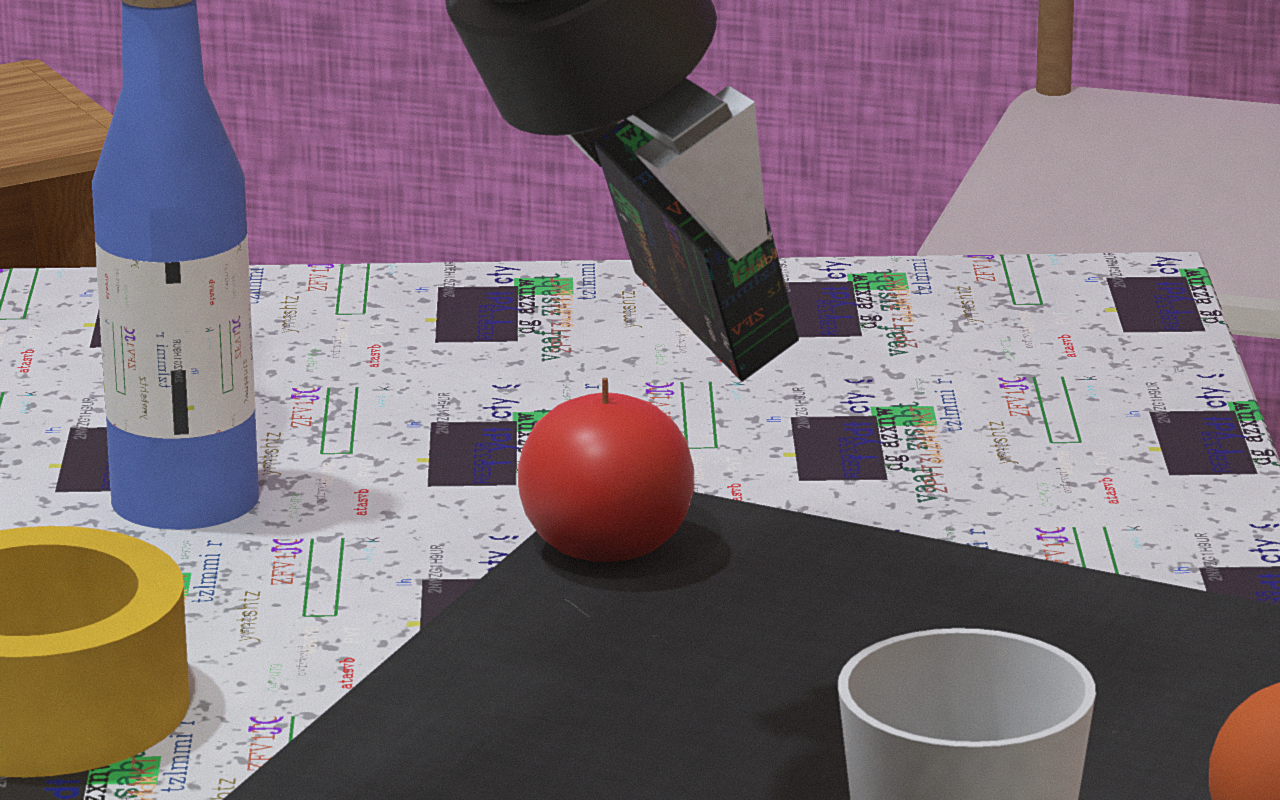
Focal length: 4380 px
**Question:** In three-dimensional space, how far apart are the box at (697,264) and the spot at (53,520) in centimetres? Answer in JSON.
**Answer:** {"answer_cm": 38}

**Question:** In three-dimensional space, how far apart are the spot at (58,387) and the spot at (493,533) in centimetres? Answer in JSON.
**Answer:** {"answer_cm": 24}

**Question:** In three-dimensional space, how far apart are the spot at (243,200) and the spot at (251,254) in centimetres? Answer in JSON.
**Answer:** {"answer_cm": 240}

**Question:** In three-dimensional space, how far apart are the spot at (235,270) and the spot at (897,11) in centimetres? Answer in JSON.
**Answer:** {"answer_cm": 217}

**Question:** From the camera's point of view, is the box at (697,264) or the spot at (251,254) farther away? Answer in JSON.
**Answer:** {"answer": "spot at (251,254)"}

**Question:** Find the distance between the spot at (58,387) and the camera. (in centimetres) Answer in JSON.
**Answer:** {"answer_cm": 188}

